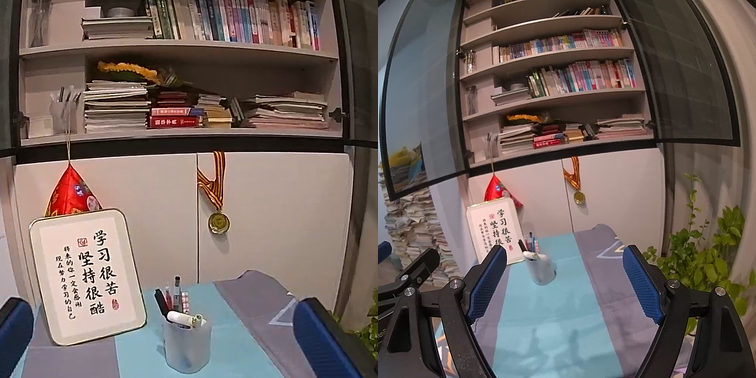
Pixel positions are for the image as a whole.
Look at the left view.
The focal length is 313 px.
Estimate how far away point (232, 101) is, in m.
1.016
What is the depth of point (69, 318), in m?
0.535
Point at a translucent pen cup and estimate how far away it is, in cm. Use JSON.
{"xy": [187, 346], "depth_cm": 44.4}
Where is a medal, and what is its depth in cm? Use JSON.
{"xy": [218, 223], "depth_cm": 88.4}
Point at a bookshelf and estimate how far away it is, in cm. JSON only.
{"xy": [181, 32], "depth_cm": 90.1}
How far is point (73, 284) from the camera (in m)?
0.552
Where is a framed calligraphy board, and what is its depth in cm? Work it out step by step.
Position in the image: (88, 284)
Edge pixels: (73, 213), (100, 339)
Span in pixels = √((100 - 73)² + (339 - 213)²) = 129 px
Physical span ≈ 24.6 cm
Depth = focal length × physical span / span in pixels = 313 × 24.6 / 129 = 59.7 cm
